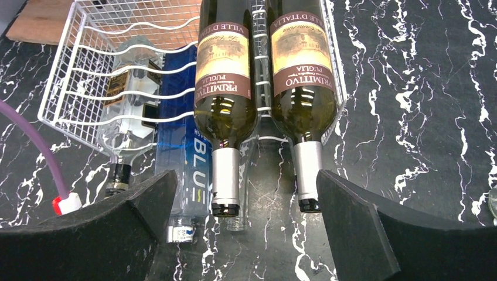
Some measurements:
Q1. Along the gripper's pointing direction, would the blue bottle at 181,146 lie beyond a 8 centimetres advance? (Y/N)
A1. Y

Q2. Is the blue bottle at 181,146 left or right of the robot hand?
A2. Left

